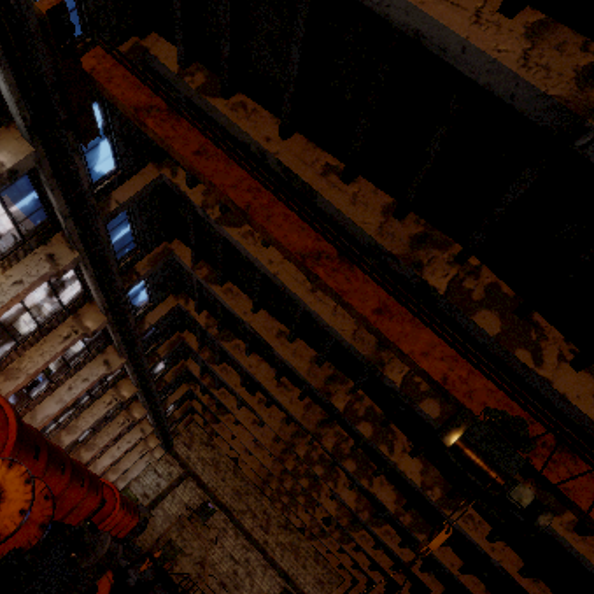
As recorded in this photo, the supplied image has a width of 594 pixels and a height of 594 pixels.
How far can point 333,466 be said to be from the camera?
2682 centimetres

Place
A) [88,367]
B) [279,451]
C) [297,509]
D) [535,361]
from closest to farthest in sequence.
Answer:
[535,361] → [88,367] → [279,451] → [297,509]

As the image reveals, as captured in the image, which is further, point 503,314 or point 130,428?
point 130,428

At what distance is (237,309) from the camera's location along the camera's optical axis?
67.9 ft

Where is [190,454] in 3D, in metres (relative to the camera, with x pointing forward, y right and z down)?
(44.15, -8.73, 12.97)

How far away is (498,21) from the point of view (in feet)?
26.7

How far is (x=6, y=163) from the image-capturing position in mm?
11586

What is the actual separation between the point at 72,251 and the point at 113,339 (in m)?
7.39

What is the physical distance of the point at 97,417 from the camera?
2680 cm

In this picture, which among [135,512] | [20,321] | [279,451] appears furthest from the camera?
[20,321]

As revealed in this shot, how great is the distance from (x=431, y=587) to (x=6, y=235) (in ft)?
125

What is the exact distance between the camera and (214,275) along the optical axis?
21.2m

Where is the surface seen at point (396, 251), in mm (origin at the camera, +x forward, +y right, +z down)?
(11847, 1897, -841)

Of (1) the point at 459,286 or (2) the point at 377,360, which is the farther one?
(2) the point at 377,360

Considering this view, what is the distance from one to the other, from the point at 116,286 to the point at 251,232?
5.45 metres

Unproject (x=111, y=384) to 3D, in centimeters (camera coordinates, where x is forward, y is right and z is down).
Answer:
(2724, -947, 447)

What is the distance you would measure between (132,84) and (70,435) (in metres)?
20.1

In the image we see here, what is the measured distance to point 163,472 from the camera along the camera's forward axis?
4318 cm

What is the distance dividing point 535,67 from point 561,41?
0.59 m

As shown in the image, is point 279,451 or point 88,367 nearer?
point 88,367

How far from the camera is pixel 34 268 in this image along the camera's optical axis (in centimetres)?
1532

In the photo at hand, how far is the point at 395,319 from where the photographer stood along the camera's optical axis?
9965 mm

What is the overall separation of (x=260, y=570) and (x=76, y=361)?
26.7 metres
